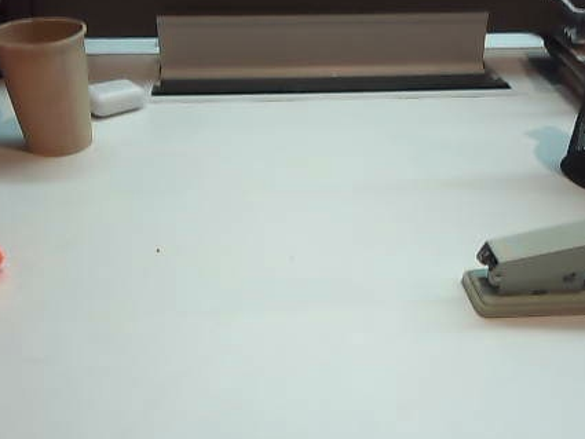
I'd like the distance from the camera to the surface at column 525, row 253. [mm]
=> 339 mm
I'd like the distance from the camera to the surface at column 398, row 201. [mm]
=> 456 mm
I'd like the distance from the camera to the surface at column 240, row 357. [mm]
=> 321 mm
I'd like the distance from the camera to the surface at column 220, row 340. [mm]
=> 331 mm
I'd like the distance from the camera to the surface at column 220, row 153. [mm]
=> 523 mm
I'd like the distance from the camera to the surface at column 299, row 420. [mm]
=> 287 mm
